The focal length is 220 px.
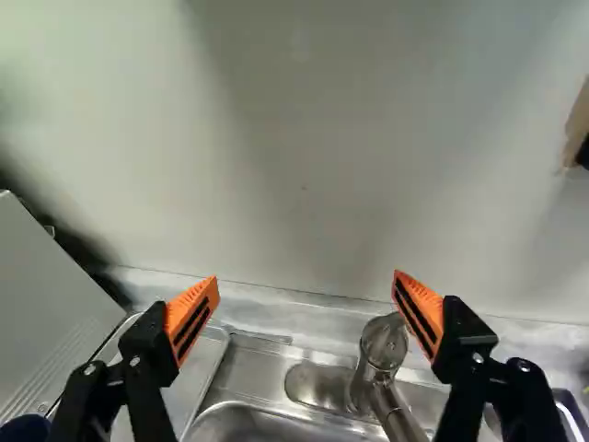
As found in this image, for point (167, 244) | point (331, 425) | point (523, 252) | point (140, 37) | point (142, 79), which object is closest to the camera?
point (140, 37)

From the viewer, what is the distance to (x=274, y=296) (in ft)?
1.270

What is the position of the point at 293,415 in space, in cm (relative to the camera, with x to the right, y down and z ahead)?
(-1.5, 28.0, 33.0)

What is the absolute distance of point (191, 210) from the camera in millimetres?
316

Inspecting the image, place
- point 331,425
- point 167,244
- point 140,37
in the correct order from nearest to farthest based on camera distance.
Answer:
point 140,37, point 331,425, point 167,244

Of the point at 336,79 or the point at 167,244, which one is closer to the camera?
the point at 336,79

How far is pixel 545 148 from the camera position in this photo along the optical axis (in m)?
0.185

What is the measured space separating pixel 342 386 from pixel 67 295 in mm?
459

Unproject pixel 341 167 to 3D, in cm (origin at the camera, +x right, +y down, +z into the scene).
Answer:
(4.1, -6.6, 23.2)

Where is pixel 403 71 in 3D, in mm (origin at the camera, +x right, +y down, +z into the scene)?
(81, -127, 174)

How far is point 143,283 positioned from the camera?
0.437 m

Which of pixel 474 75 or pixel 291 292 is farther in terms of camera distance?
pixel 291 292

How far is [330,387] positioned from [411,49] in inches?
16.80

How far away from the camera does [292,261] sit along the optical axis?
342 mm

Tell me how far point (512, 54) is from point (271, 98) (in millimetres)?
190

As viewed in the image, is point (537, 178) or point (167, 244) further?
point (167, 244)

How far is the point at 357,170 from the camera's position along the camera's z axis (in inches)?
9.11

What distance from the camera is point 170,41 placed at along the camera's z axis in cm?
19.1

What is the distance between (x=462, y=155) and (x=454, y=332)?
0.560 ft

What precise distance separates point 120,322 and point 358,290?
0.467 metres

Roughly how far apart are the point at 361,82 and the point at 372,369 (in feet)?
0.924

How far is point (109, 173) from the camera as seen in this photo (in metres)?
0.303

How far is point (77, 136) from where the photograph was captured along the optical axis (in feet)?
0.903
